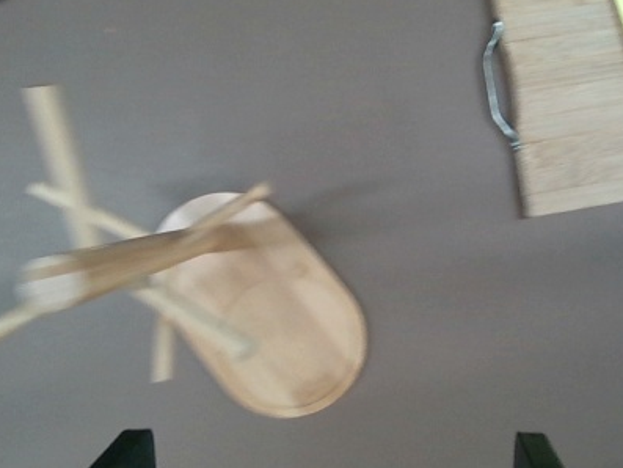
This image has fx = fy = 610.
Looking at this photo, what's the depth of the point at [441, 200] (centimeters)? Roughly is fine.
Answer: 54
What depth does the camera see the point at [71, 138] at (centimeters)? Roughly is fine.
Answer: 56
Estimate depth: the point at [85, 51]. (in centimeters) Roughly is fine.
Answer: 55
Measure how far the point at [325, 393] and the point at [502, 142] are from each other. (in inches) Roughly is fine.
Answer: 11
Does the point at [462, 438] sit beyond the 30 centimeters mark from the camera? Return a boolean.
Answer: True
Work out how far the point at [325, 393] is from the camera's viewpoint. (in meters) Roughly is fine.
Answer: 0.55
